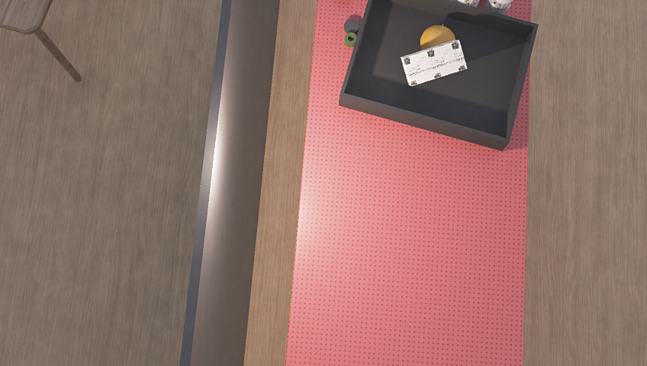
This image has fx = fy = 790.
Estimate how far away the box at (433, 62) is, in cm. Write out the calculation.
Actual size ≈ 13.4 cm
Edges: (405, 71), (463, 53)
Size in the image = √((463 − 405)² + (71 − 53)²) = 61 px
Depth = focal length × actual size ÷ size in the image = 790 × 13.4 ÷ 61 = 173.5 cm
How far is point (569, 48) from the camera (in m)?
2.803
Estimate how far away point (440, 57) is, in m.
1.768
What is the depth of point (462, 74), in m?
1.895
